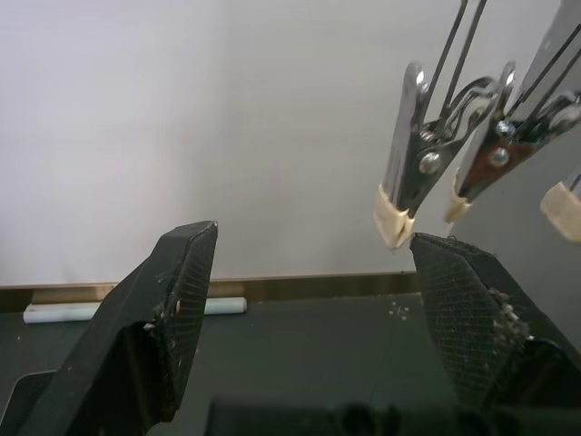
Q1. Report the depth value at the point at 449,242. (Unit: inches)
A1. 3.4 in

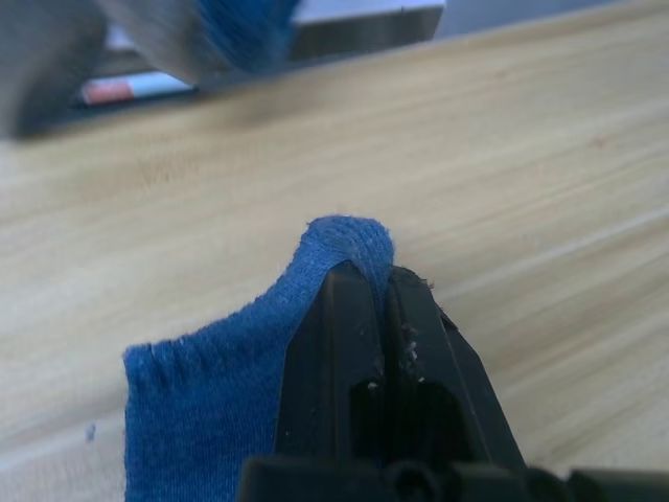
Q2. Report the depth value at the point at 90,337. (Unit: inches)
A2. 4.2 in

